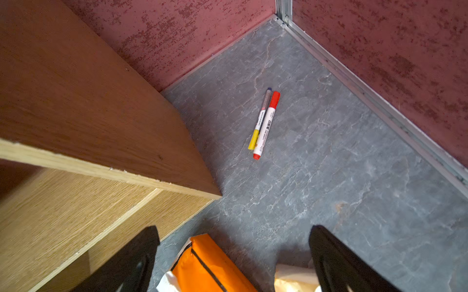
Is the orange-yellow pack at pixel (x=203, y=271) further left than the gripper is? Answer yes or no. yes
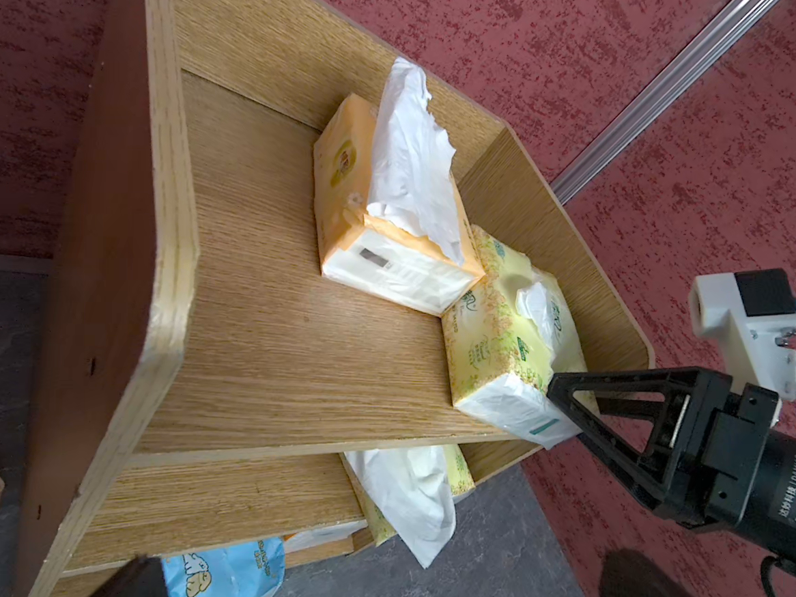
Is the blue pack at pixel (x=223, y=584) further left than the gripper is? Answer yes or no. yes
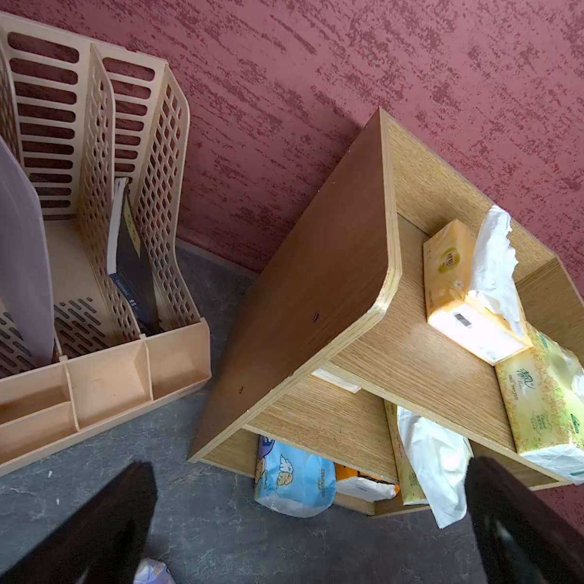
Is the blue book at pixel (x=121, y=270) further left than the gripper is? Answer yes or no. yes
